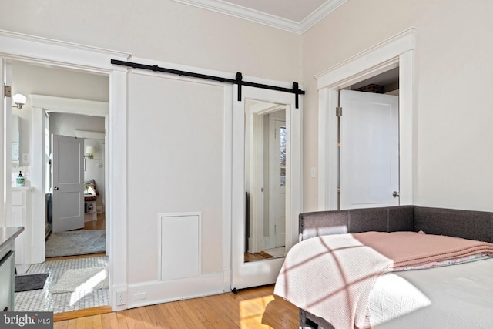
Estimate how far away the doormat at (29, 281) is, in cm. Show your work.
Edges: (14, 278), (48, 276)
True size ≈ 36.9 cm
Apparent size = sqrt((48 - 14)^2 + (278 - 276)^2) = 34 px
Focal length ≈ 310 px
Distance = focal length * true size / apparent size = 310 * 36.9 / 34 = 336.4 cm
